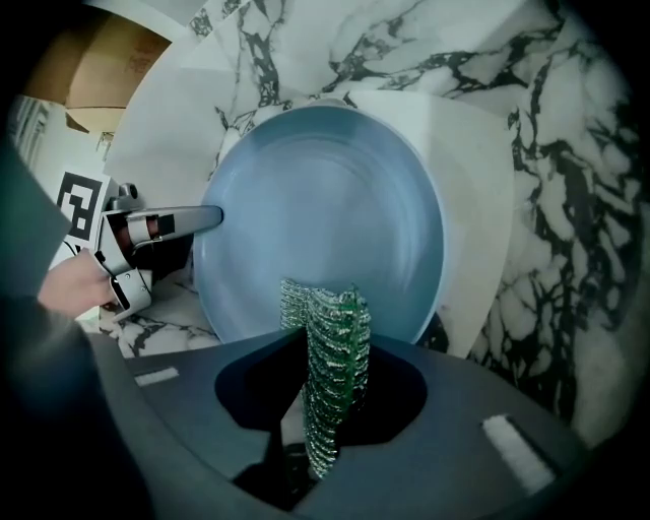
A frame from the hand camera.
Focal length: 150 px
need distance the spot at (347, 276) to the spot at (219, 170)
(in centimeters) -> Around 18.5 cm, point to point.
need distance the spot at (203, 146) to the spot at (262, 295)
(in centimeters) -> Around 26.3 cm, point to point.
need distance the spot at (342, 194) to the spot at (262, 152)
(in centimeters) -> Around 10.7 cm, point to point.
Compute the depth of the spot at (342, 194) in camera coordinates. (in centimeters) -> Looks like 11.9 cm.
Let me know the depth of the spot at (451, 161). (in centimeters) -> Its depth is about 9.1 cm.
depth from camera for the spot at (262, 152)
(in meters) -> 0.143 m or so.
